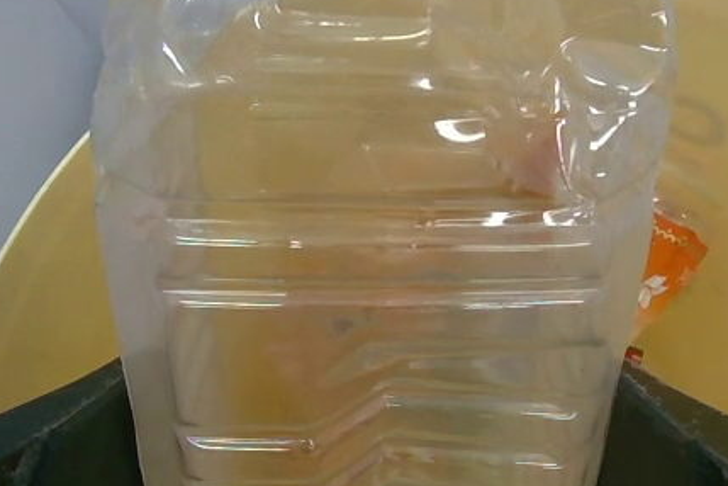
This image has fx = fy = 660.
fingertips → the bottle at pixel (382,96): 7.3 cm
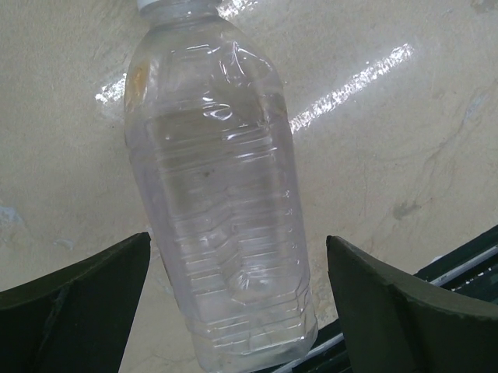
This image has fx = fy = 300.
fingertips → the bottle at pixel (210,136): 5.1 cm
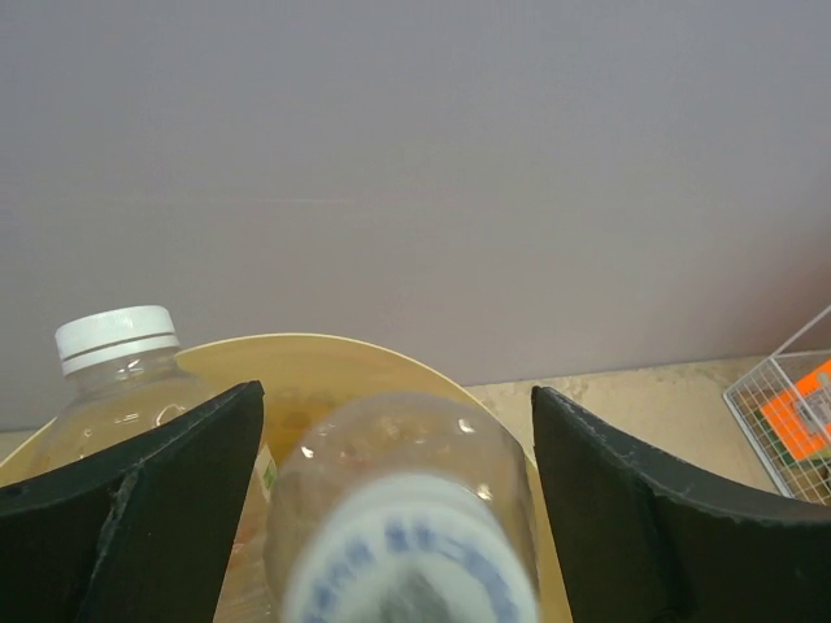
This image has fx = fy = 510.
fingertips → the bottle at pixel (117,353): 10.7 cm
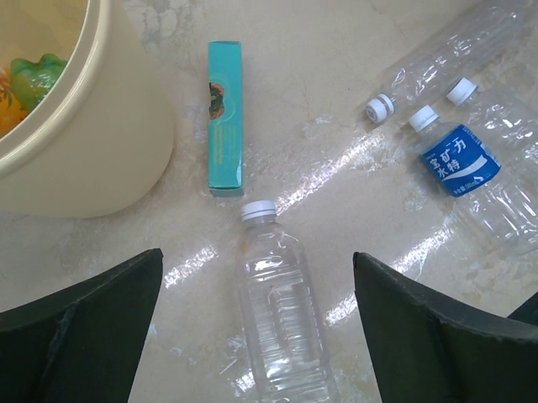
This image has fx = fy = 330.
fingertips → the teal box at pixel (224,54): 33.1 cm
